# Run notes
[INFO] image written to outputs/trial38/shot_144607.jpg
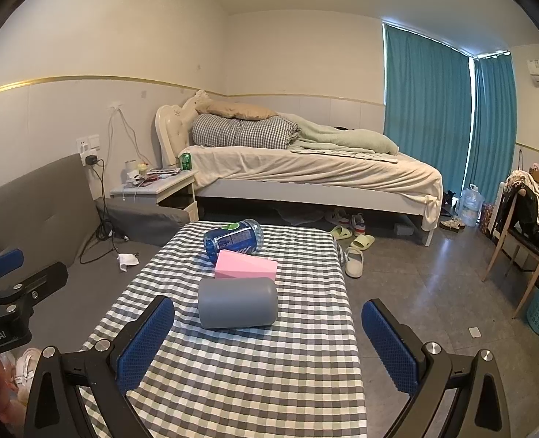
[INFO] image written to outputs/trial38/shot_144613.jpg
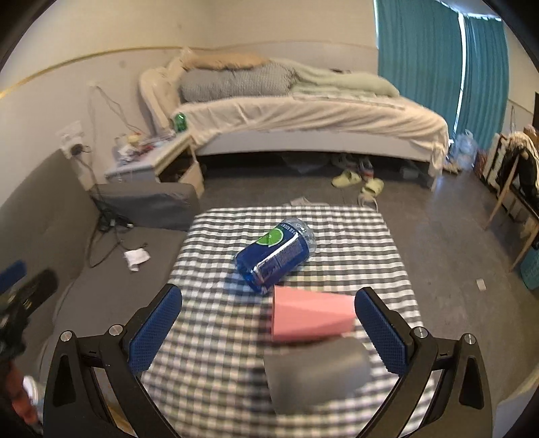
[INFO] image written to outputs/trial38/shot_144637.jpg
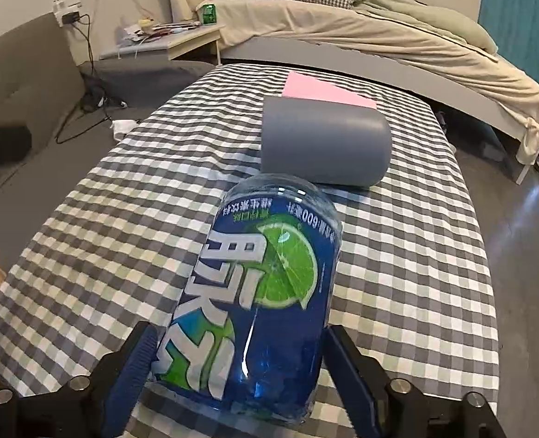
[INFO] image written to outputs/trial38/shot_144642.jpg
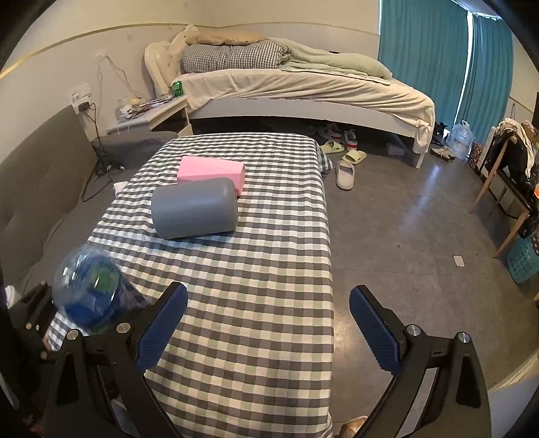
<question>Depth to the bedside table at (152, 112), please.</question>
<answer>0.914 m</answer>
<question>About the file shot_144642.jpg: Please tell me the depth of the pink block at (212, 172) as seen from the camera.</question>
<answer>0.281 m</answer>
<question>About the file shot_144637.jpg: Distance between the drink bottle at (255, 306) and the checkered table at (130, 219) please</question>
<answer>0.159 m</answer>
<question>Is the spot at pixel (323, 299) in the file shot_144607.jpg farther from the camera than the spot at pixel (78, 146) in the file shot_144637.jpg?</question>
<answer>no</answer>
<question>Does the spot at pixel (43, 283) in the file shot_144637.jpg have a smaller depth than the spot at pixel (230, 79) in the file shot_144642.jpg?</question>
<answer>yes</answer>
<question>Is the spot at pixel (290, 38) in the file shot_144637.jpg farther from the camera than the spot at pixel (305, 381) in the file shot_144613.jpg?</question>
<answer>yes</answer>
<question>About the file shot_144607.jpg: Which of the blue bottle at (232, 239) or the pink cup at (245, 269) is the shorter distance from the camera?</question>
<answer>the pink cup</answer>
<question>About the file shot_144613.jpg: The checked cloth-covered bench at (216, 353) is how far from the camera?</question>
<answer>0.222 m</answer>
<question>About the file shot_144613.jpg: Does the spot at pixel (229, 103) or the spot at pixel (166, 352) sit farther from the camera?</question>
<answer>the spot at pixel (229, 103)</answer>
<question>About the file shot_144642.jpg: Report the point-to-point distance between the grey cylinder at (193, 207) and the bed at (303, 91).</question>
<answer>1.272 m</answer>
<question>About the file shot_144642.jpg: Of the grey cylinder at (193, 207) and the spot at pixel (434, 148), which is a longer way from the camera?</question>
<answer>the spot at pixel (434, 148)</answer>
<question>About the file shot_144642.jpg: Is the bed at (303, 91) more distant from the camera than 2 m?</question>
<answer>no</answer>
